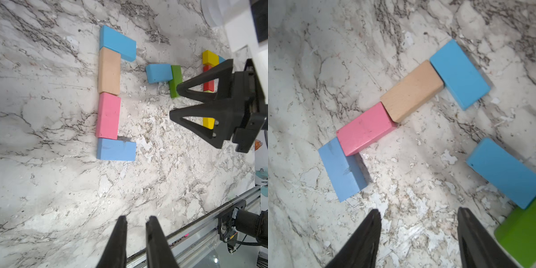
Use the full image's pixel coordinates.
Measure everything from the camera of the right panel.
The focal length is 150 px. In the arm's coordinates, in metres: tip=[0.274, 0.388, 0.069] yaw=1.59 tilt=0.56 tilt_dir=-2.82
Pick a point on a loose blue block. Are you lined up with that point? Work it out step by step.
Loose blue block: at (504, 172)
Where the gripper would land: (427, 189)
Offset right in the image ≈ 0.067 m
Offset up in the image ≈ 0.021 m
Image right, in the arm's axes = (cos(yaw), sin(yaw)) = (cos(1.59), sin(1.59)) = (-0.019, 1.000)
Image up, in the arm's axes = (-sin(yaw), cos(yaw)) = (-1.000, -0.019)
Move = offset right × image right + offset up × image up = 0.067 × (-0.019, 1.000) + 0.021 × (-1.000, -0.019) = (-0.022, 0.067) m
New position = tip + move = (0.274, 0.388) + (-0.022, 0.067) = (0.252, 0.455) m
Distance to move = √((-0.022)² + 0.067²) = 0.071 m
Lined up (within 0.02 m)? 0.071 ≥ 0.02, so no
